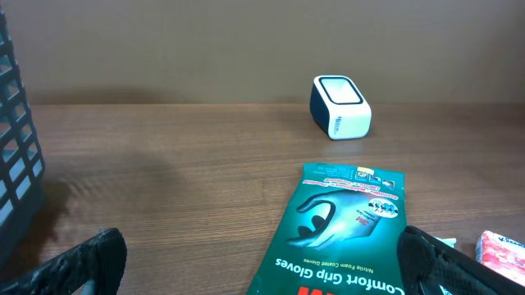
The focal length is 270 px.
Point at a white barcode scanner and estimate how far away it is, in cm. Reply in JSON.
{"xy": [340, 107], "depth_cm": 47.9}
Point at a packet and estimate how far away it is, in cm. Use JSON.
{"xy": [330, 256], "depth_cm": 25.6}
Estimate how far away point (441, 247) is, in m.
0.077
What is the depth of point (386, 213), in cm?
29.7
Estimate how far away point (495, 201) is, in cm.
38.4
